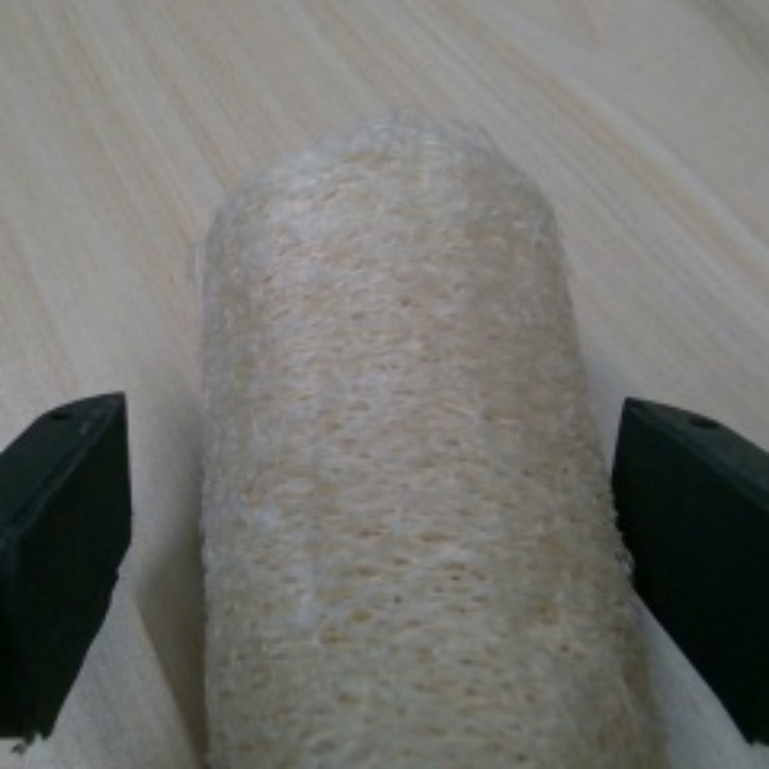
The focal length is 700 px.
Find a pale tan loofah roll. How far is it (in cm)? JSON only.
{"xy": [389, 398], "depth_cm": 6.8}
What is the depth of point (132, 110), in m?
0.152
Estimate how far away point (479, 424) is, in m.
0.068
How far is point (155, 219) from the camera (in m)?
0.139
